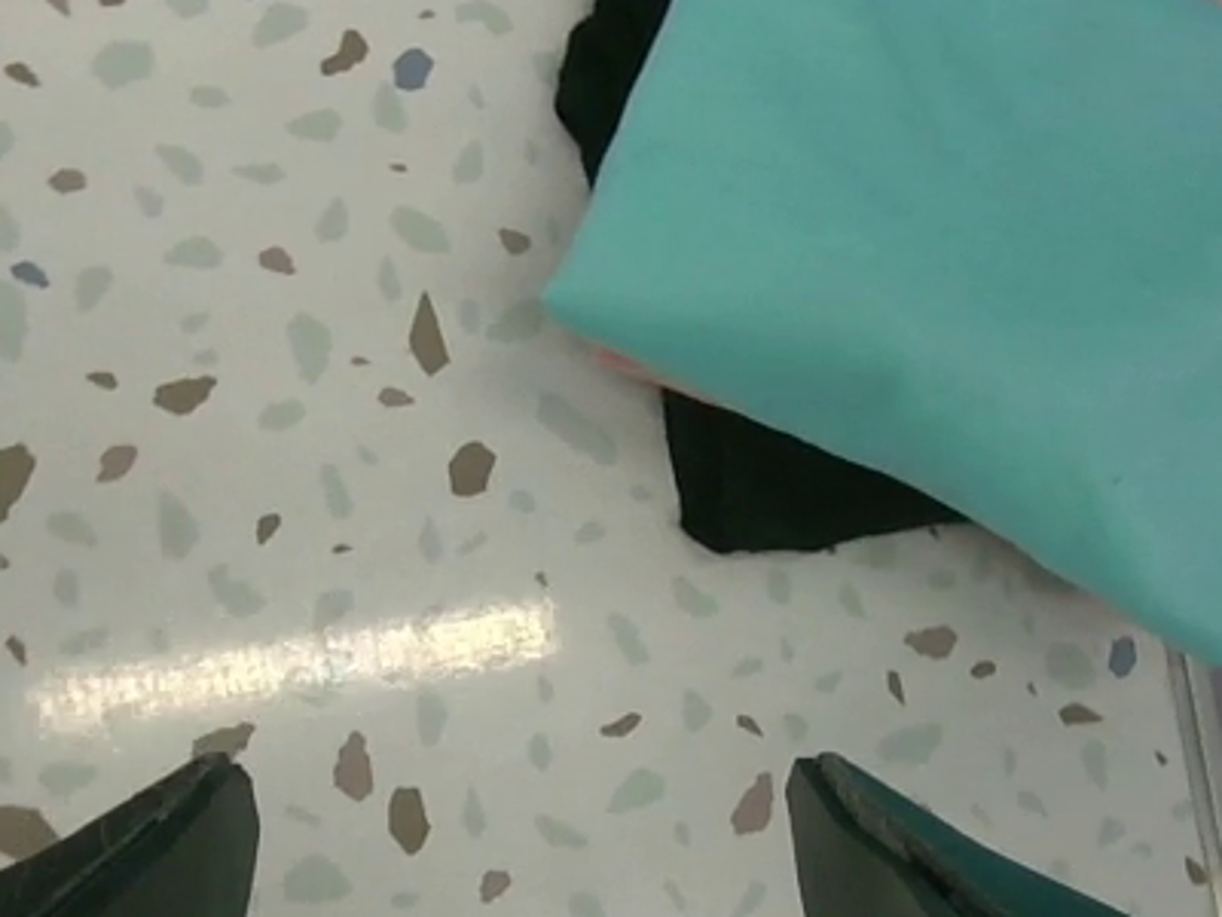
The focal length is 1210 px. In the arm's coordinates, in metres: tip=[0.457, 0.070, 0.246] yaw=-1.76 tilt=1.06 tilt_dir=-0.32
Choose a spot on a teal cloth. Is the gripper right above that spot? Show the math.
Teal cloth: pixel (1043, 233)
Going straight down, the gripper lands at: (348, 819)
Error right in the picture ≈ 0.189 m
Error up in the picture ≈ 0.168 m
Picture right, in the arm's axes = (cos(yaw), sin(yaw)) = (cos(-1.76), sin(-1.76)) = (-0.188, -0.982)
Picture up, in the arm's axes = (-sin(yaw), cos(yaw)) = (0.982, -0.188)
Move = error right × picture right + error up × picture up = 0.189 × (-0.188, -0.982) + 0.168 × (0.982, -0.188) = (0.129, -0.217) m
Goal = tip + move = (0.457, 0.070) + (0.129, -0.217) = (0.586, -0.147) m
Distance to move = √(0.129² + (-0.217)²) = 0.252 m
Lined up (within 0.02 m)? 0.252 ≥ 0.02, so no
